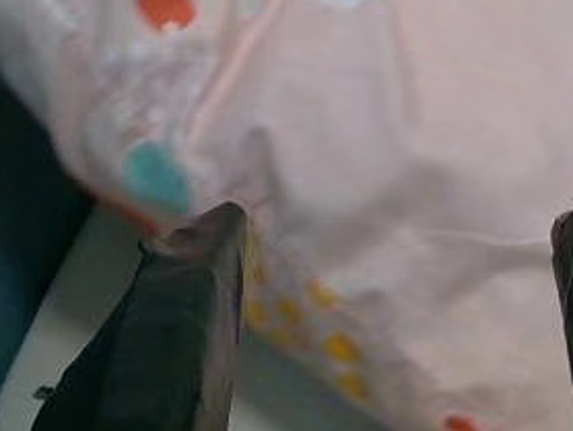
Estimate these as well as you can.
What's the z-distance of the spot at pixel <114, 361> from the camera? In inches, please.
=> 3.0 inches
Depth estimate for the spot at pixel <264, 93>, please. In inches, please.
=> 12.1 inches
Depth of the spot at pixel <429, 69> from the viewer? In inches, please.
=> 12.8 inches
is the camera less than 6 inches away from the spot at pixel <547, 403>
Write 1 for yes and 0 for no.
=> 0
